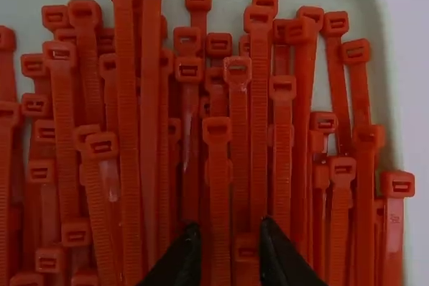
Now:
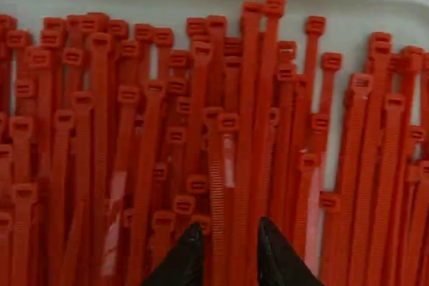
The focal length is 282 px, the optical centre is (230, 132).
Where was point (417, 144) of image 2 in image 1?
[330, 135]
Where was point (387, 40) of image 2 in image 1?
[271, 3]
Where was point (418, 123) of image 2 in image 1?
[329, 108]
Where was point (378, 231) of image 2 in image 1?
hidden
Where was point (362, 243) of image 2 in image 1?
hidden
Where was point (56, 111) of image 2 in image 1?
out of view
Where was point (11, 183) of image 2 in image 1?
out of view
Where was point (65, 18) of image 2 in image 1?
out of view
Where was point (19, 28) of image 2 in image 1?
out of view
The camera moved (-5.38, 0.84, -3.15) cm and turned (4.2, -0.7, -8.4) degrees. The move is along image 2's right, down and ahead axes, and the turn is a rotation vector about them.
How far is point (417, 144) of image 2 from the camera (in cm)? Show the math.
Match in image 1: (330, 135)
Lens distortion: small
Without the rotation = (330, 135) rotated by (-4.2, 0.7, 8.4) degrees = (331, 171)
Shift in x = 331 − 417 = -86 px
Pixels from centre = 331 − 230 = 101 px
Depth = (focal length × move right − pixels from centre × move ahead) / shift = (282 × (-5.38) − 101 × (-3.15)) / (-86) = (-1517.16 − (-318.15)) / (-86) = -1199.01 / (-86) = 13.9 cm
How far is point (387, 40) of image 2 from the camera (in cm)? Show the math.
Match in image 1: (271, 3)
Lens distortion: small
Without the rotation = (271, 3) rotated by (-4.2, 0.7, 8.4) degrees = (290, 34)
Shift in x = 290 − 387 = -97 px
Pixels from centre = 290 − 230 = 60 px
Depth = (focal length × move right − pixels from centre × move ahead) / shift = (282 × (-5.38) − 60 × (-3.15)) / (-97) = (-1517.16 − (-189)) / (-97) = -1328.16 / (-97) = 13.7 cm
